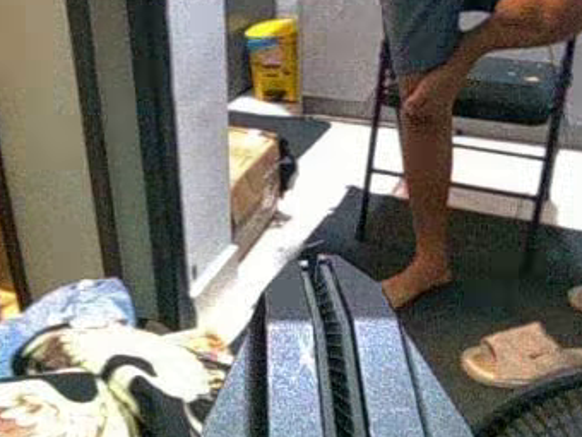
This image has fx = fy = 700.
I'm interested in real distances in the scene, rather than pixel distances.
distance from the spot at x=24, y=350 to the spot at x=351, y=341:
31.6cm
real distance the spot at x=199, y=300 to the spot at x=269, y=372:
125.1cm
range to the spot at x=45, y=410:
31.6cm
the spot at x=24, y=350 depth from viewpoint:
36.0cm
